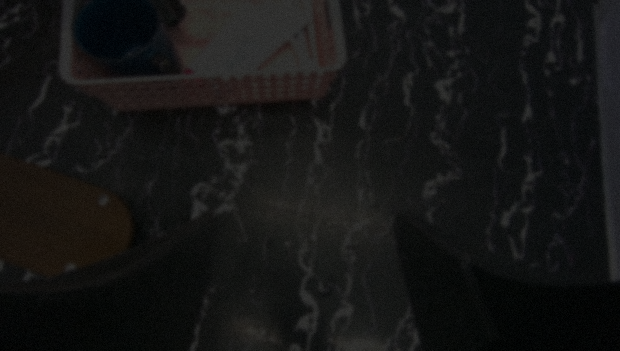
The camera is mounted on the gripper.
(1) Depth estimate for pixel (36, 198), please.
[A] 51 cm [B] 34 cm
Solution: B
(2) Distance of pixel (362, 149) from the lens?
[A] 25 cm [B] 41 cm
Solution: B
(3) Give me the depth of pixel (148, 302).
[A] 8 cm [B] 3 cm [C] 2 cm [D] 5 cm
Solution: A
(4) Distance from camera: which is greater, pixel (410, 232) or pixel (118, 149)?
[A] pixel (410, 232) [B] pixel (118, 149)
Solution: B
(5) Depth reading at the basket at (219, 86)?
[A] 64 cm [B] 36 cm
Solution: B
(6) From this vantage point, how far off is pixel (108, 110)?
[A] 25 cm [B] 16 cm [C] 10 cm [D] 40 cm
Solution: D
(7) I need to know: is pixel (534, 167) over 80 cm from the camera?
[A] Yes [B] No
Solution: B
